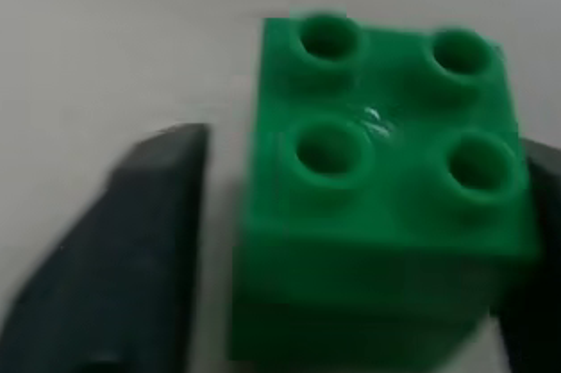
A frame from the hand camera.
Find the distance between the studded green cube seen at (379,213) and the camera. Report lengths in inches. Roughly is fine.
3 inches from the camera.
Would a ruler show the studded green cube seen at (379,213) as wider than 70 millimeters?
no
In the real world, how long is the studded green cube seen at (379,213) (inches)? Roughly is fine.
Probably 2 inches.
